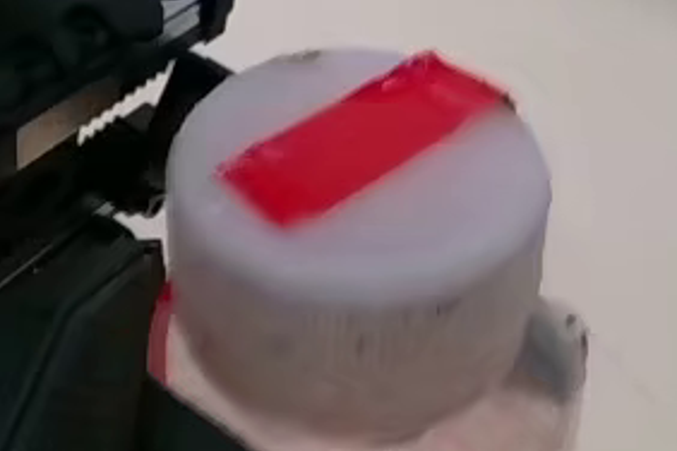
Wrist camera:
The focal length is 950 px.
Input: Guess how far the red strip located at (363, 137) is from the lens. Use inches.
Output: It's roughly 4.0 inches from the lens.
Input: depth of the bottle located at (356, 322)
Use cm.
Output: Close to 9.9 centimeters.
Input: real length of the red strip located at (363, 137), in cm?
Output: Best guess, 3.0 centimeters.
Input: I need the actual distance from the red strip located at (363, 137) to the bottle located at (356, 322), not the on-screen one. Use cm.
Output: Roughly 1.9 centimeters.
